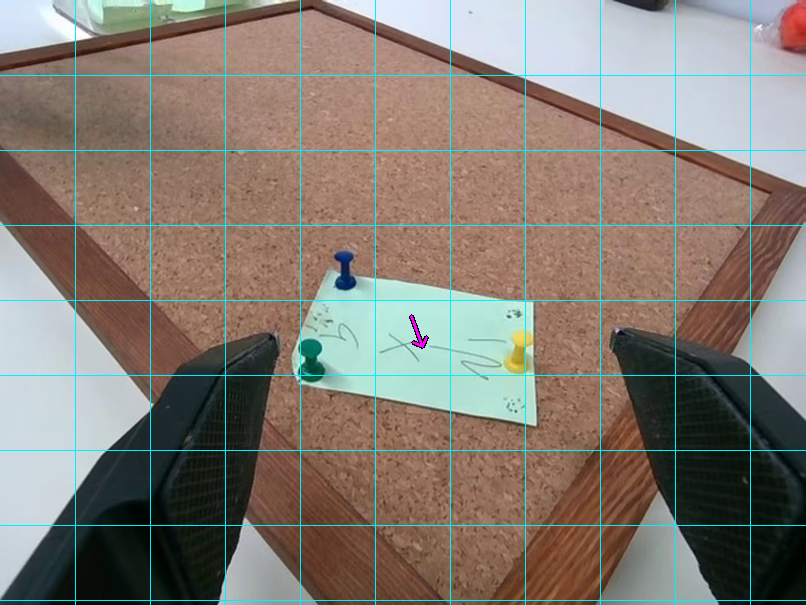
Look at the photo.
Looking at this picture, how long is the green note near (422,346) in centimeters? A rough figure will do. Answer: 8 cm end to end.
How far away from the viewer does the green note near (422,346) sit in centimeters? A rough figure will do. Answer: Estimated at 16 cm.
